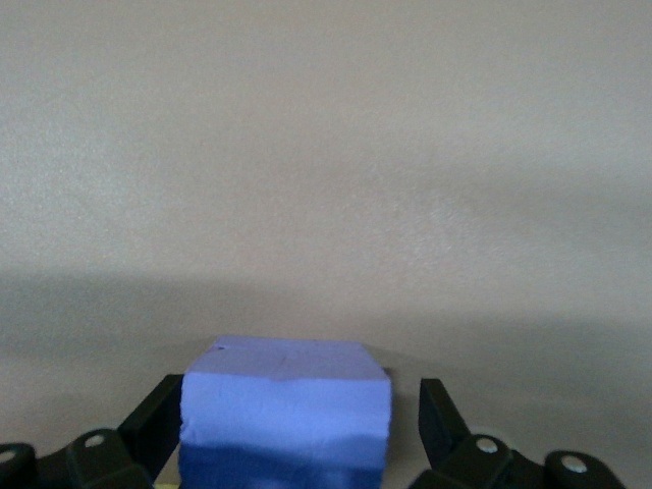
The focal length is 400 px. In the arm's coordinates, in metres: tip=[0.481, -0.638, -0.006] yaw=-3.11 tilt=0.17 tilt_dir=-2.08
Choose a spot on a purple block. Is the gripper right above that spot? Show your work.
Purple block: pixel (287, 413)
Going straight down, the gripper lands at: (304, 398)
Error right in the image ~ -0.006 m
Error up in the image ~ 0.013 m, ignoring height (the point only appears below the landing spot because of the viewpoint)
Image right, in the arm's axes = (cos(yaw), sin(yaw)) = (cos(-3.11), sin(-3.11)) = (-1.000, -0.032)
Image up, in the arm's axes = (-sin(yaw), cos(yaw)) = (0.032, -1.000)
Move = error right * image right + error up * image up = -0.006 * (-1.000, -0.032) + 0.013 * (0.032, -1.000) = (0.006, -0.013) m
Goal = tip + move = (0.481, -0.638) + (0.006, -0.013) = (0.487, -0.651) m
Length of the move = sqrt(0.006**2 + (-0.013)**2) = 0.014 m
Lined up (within 0.02 m)? 0.014 < 0.02, so yes
